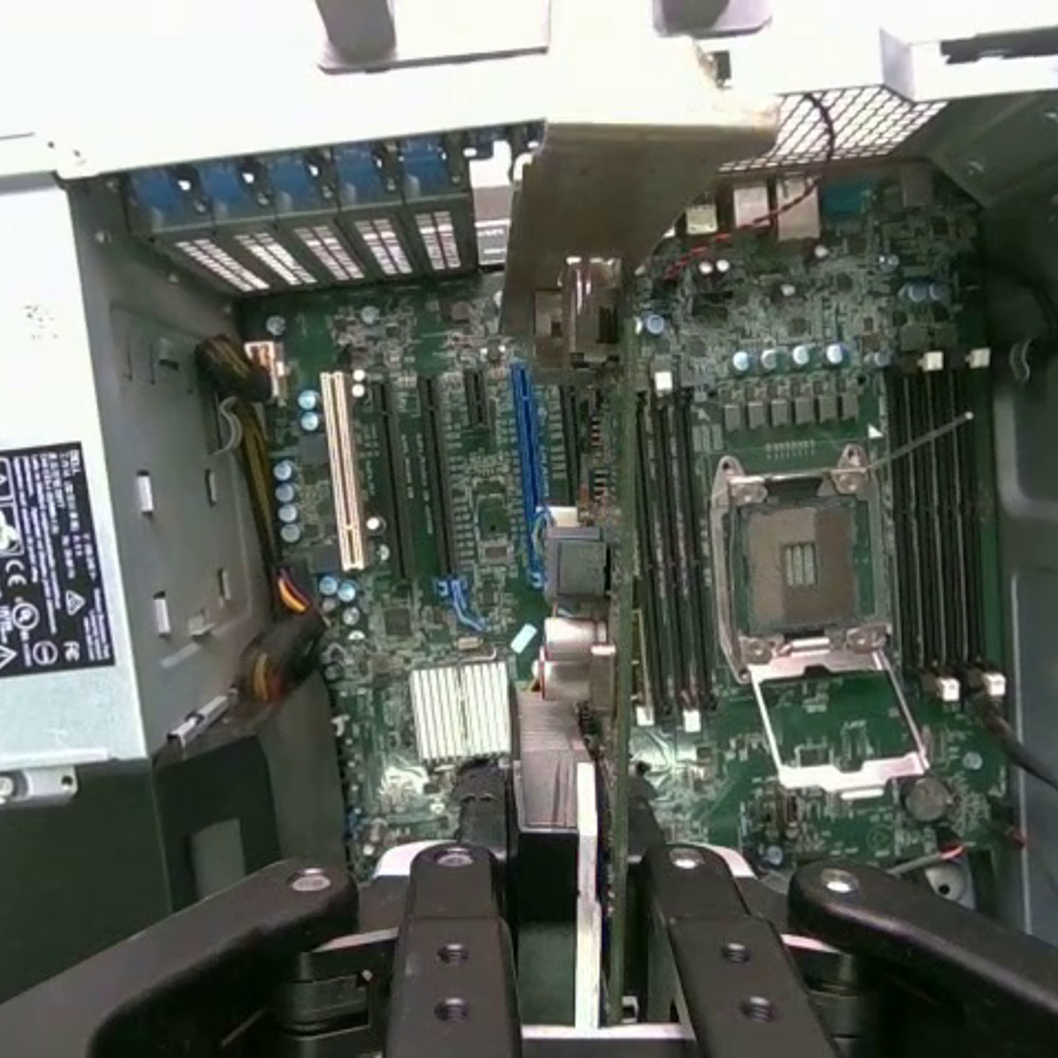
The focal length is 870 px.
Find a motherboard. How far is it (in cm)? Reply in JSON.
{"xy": [816, 362], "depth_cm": 38.1}
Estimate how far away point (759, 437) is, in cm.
38.5
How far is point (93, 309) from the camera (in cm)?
24.6
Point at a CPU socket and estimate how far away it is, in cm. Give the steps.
Location: (796, 534)
Opposite edges: (783, 471), (838, 795)
Size in pixels = √((838 − 783)² + (795 − 471)²) = 329 px
Physical size ≈ 13.8 cm
Distance from the camera = focal length × physical size / size in pixels = 870 × 13.8 / 329 = 36.5 cm
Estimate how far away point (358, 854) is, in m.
0.40
